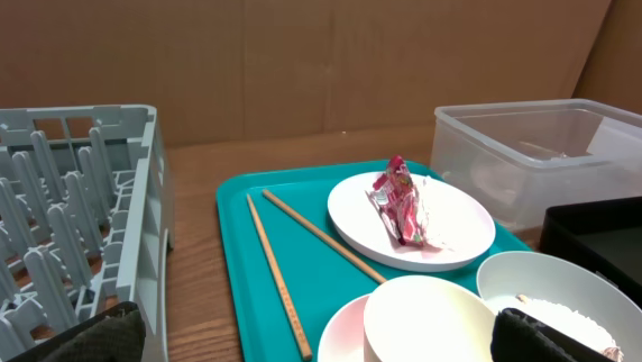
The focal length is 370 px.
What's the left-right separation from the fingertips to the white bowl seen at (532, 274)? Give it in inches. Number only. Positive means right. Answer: +7.5
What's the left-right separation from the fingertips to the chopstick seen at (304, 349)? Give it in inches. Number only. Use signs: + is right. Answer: -0.4
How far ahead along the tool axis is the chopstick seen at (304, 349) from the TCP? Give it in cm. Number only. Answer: 12.2
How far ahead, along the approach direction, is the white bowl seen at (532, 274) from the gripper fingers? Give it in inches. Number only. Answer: 7.5
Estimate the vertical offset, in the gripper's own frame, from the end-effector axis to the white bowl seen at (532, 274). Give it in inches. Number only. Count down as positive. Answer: +5.4
